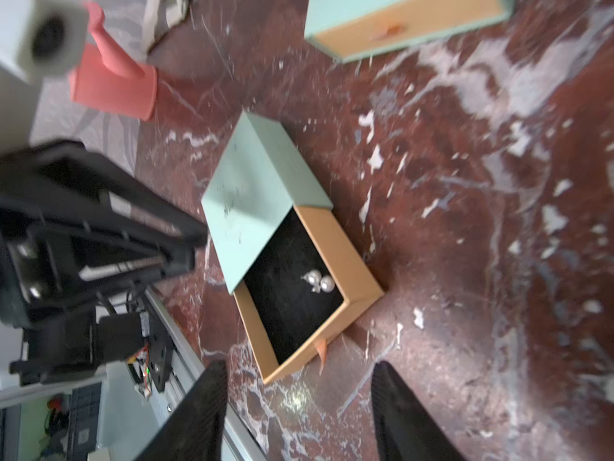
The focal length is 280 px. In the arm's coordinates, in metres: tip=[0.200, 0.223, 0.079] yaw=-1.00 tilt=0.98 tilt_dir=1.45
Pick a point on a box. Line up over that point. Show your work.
Box: pixel (385, 3)
Spot straight below the gripper: (409, 327)
Gap right in the picture: about 0.012 m (as if seen from straight overhead; perspective puts the point's pixel left of the landing spot)
Gap up in the picture: about 0.136 m
Picture right, in the arm's axes = (cos(yaw), sin(yaw)) = (cos(-1.00), sin(-1.00)) = (0.540, -0.841)
Picture up, in the arm's axes = (-sin(yaw), cos(yaw)) = (0.841, 0.540)
Move = gap right * picture right + gap up * picture up = 0.012 * (0.540, -0.841) + 0.136 * (0.841, 0.540) = (0.121, 0.063) m
Target = tip + move = (0.200, 0.223) + (0.121, 0.063) = (0.321, 0.286) m
Length of the move = sqrt(0.121^2 + 0.063^2) = 0.136 m
Lined up to begin with (within 0.02 m)? 0.136 >= 0.02, so no
